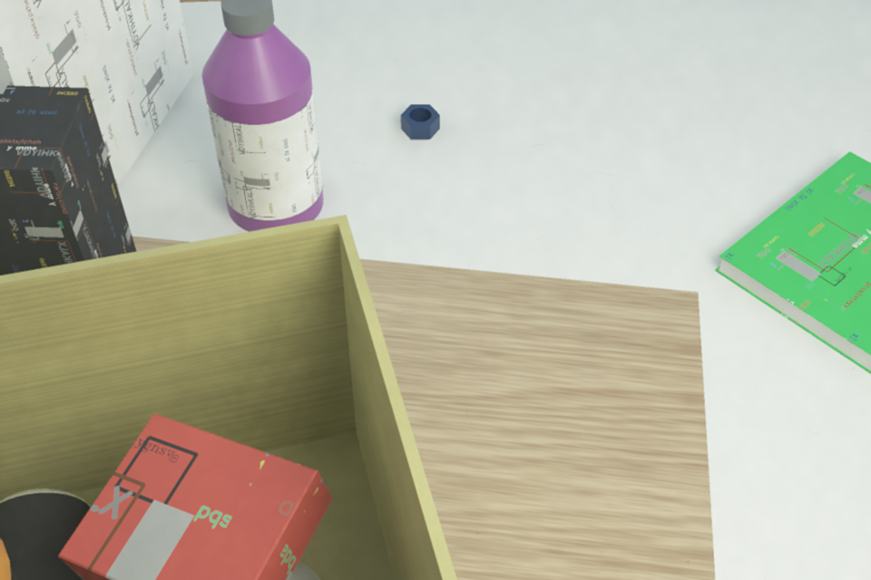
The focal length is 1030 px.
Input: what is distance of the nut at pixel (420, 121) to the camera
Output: 78.3 cm.
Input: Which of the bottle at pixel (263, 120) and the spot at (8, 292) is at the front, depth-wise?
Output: The spot at (8, 292).
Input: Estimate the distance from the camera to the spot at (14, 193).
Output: 50.2 cm.
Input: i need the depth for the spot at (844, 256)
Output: 67.1 cm.
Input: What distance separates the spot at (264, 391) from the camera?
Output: 53.9 cm.
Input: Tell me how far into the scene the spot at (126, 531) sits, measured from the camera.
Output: 43.4 cm.
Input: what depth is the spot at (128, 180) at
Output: 73.6 cm.
